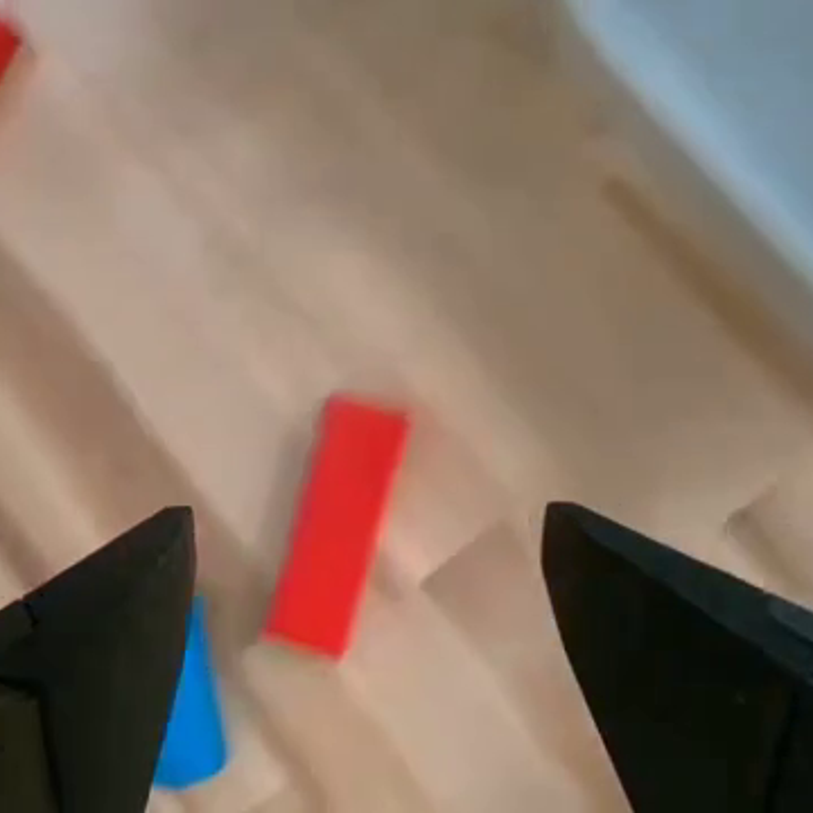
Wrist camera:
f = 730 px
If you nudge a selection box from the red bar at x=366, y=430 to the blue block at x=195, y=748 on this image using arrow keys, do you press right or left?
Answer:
left
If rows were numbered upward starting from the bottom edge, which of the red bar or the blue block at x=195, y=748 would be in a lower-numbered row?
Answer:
the blue block
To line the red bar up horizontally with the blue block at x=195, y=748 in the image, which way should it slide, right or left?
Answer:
left
